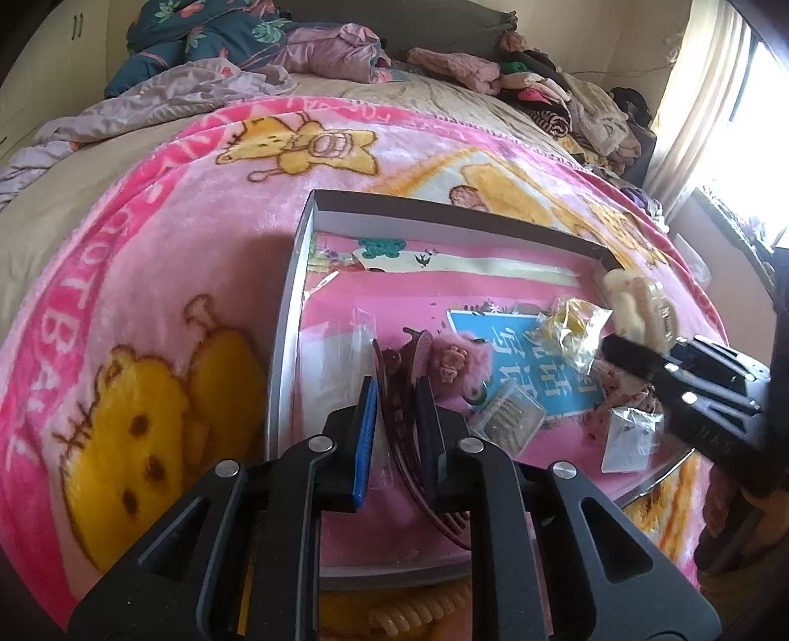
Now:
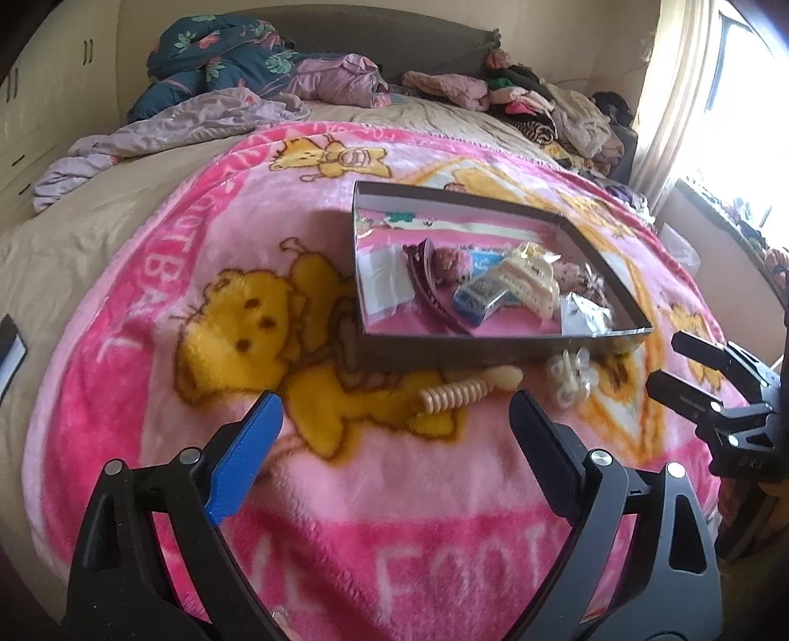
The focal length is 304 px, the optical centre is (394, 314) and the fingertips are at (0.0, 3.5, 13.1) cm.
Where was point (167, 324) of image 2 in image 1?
[49, 447]
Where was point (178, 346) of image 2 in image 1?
[62, 490]
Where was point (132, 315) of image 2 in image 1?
[29, 406]
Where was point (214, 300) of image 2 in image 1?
[103, 400]
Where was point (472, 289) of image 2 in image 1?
[490, 428]
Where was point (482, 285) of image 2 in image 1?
[506, 415]
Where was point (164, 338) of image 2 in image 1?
[50, 468]
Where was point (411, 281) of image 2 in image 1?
[382, 419]
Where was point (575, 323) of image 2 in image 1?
[623, 446]
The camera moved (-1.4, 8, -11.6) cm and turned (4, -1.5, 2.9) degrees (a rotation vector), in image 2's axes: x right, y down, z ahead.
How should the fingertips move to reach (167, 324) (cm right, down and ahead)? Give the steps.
Match in image 1: (49, 447)
Lens distortion: too large to triangulate
Depth: about 18.3 cm
Right of the camera: about -17.1 cm
Down from the camera: about 0.8 cm
Offset = (right, down, depth) - fingertips = (-17.1, 0.8, 18.3) - (0.0, 3.5, 13.1) = (-17.1, -2.7, 5.2) cm
Would closing now pinch that exact spot? no
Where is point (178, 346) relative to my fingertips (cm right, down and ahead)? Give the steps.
Match in image 1: (62, 490)
Lens distortion: too large to triangulate
Depth: about 17.3 cm
Right of the camera: about -15.1 cm
Down from the camera: about 2.3 cm
Offset = (right, down, depth) - fingertips = (-15.1, 2.3, 17.3) - (0.0, 3.5, 13.1) = (-15.1, -1.2, 4.2) cm
Would closing now pinch that exact spot? no
